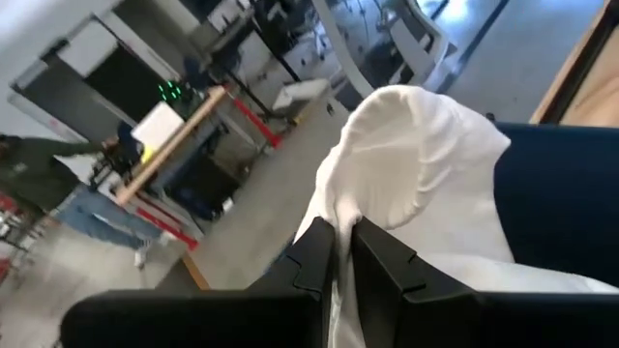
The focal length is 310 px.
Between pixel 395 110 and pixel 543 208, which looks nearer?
pixel 395 110

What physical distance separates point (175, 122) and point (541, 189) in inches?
117.28

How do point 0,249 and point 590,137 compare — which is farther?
point 0,249

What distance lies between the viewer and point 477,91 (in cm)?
197.6

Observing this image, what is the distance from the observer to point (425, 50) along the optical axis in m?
1.35

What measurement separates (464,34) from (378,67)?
5.233 ft

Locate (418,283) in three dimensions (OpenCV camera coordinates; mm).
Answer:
(20, 20, 60)

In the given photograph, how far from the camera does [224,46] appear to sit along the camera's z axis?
10.618ft

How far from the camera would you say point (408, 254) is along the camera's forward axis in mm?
72

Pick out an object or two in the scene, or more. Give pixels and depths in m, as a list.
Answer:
- white shirt (340, 224): 0.096 m

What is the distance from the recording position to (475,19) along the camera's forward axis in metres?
2.49

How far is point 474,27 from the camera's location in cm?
243.7

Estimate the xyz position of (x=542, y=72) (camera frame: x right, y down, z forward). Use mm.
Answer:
(1302, -591, 1753)

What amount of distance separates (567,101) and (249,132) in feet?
10.72

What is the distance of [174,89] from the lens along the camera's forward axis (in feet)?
10.62

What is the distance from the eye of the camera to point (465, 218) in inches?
5.51

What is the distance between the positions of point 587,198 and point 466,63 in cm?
234.4
